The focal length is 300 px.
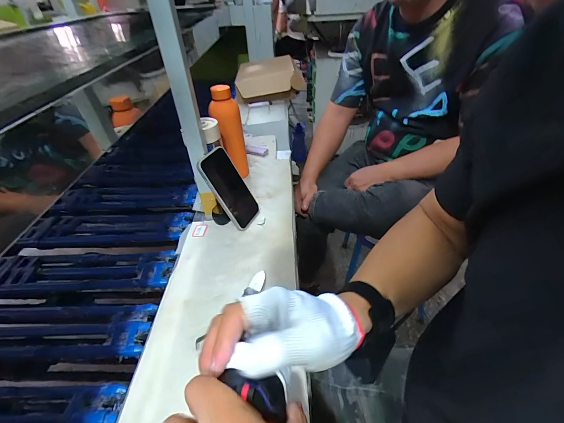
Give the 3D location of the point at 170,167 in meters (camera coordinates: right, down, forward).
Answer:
(-0.367, -0.145, 0.972)

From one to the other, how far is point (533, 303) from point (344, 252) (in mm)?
1301

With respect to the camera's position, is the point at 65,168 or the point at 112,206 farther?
the point at 65,168

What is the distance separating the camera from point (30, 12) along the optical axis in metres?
1.222

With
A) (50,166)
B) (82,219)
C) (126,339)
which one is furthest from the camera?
(50,166)

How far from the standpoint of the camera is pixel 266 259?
0.528 metres

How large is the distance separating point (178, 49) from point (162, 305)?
1.316 ft

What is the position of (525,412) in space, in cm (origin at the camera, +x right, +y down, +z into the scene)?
(15.4, 12.7, 18.7)

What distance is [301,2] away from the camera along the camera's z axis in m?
1.797

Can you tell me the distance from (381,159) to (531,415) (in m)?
0.792

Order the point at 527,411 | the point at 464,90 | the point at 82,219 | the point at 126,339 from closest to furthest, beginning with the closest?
1. the point at 527,411
2. the point at 126,339
3. the point at 464,90
4. the point at 82,219

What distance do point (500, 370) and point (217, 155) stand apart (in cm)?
51.0

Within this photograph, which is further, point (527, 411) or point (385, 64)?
point (385, 64)

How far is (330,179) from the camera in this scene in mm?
982

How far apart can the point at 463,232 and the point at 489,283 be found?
0.372ft

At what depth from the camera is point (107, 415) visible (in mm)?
413

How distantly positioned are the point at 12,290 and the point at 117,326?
27.5 centimetres

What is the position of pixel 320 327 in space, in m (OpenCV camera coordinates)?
(0.032, 0.098, 0.249)

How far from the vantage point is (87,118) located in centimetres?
49.0

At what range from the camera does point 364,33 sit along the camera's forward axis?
32.24 inches

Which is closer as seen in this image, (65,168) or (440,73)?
(440,73)

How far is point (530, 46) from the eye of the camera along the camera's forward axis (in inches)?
8.91

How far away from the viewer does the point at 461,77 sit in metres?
0.671
